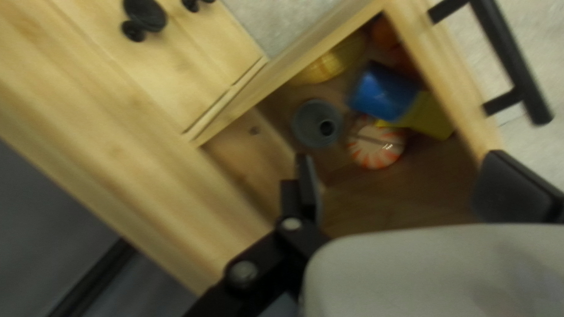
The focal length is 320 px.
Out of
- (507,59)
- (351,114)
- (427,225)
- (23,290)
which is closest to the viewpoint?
(507,59)

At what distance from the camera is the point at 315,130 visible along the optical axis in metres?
0.325

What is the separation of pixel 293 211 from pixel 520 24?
0.262 metres

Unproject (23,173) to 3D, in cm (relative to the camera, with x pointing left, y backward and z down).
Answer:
(36.0, -44.4, 1.7)

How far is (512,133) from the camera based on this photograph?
0.996ft

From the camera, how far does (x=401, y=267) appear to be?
0.072m

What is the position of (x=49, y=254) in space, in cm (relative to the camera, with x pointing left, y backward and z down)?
(31.3, -42.9, 12.7)

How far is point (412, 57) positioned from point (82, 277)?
0.500 m

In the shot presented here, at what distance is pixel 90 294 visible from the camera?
0.443 metres

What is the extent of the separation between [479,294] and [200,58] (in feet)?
0.832

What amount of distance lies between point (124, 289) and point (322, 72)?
1.433ft

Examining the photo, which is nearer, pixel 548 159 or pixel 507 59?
pixel 507 59

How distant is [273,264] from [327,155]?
0.270 meters

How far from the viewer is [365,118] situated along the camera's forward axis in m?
0.310

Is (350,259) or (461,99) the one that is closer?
(350,259)

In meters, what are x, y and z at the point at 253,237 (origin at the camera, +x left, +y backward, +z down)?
(0.022, -0.266, 0.065)

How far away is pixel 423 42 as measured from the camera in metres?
0.151

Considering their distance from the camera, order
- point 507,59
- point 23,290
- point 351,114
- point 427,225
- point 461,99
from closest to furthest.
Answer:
point 461,99 → point 507,59 → point 427,225 → point 351,114 → point 23,290

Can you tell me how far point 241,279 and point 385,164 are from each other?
0.819 ft

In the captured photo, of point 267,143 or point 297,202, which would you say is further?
point 267,143

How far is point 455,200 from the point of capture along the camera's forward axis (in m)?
0.228

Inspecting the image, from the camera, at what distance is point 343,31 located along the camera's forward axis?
0.497 feet

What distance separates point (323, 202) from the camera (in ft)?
1.129
